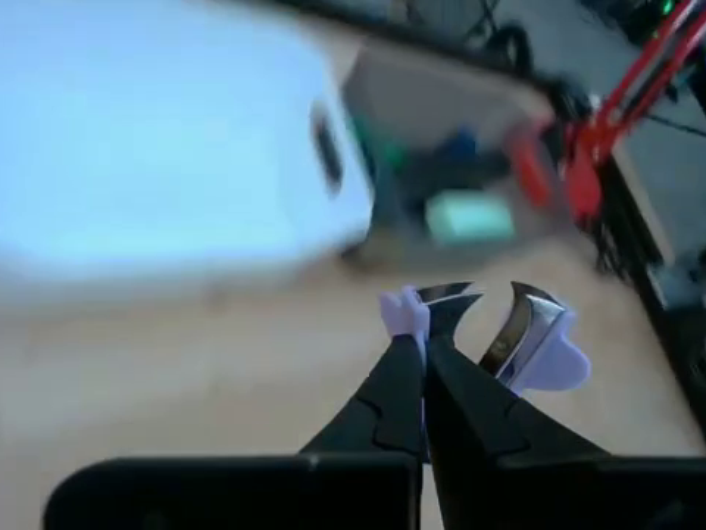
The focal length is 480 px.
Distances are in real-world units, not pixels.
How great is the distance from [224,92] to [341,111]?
0.087 m

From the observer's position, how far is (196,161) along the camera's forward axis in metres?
0.306

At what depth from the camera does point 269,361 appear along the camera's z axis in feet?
0.932

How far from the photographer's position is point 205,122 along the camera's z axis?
1.048 ft

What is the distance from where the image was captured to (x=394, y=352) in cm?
9.5

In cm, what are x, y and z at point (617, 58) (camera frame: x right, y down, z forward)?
(217.9, -170.6, 382.7)

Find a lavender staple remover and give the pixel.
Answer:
(502, 339)

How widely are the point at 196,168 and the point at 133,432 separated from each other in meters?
0.159

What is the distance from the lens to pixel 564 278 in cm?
50.0

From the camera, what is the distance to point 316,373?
298 mm

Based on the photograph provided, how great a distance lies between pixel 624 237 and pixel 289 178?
18.81 inches

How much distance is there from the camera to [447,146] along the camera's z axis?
0.440 metres

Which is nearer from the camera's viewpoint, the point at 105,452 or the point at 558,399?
the point at 105,452

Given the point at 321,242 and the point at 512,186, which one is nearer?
the point at 321,242

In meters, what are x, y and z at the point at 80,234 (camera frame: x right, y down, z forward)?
(-0.134, -0.015, 0.238)

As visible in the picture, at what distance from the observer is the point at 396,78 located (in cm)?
34.6

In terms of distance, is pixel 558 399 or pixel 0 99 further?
pixel 558 399

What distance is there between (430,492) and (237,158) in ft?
0.840
